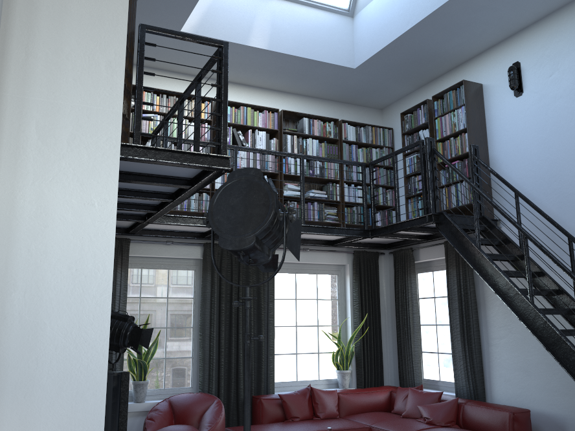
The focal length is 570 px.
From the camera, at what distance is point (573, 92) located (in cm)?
555

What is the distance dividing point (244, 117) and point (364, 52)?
168 centimetres

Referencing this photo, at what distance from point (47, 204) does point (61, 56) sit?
0.53 meters

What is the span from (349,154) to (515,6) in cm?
284

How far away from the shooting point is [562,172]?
561cm

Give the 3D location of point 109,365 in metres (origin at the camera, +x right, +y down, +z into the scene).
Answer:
(-1.88, 1.58, 6.11)

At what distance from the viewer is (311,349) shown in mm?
7490

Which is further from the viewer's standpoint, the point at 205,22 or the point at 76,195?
the point at 205,22

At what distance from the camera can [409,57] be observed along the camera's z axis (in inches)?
268

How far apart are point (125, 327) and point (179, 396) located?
118 cm

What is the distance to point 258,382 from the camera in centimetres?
683

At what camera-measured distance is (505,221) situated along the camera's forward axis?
245 inches

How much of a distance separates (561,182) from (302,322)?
356 cm

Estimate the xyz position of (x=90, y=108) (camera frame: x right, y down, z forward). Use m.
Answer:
(-0.70, -0.38, 2.01)

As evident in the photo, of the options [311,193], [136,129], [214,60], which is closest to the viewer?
[136,129]

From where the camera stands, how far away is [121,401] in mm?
2657

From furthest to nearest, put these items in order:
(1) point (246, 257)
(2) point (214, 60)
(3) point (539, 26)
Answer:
(3) point (539, 26) > (2) point (214, 60) > (1) point (246, 257)

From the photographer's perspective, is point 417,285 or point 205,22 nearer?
point 205,22

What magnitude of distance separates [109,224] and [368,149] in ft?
20.6

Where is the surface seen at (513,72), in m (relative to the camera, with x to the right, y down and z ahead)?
(2.44, -1.55, 6.13)

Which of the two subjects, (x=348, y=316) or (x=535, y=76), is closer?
(x=535, y=76)

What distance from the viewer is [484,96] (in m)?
6.62

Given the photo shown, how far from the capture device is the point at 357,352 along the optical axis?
297 inches
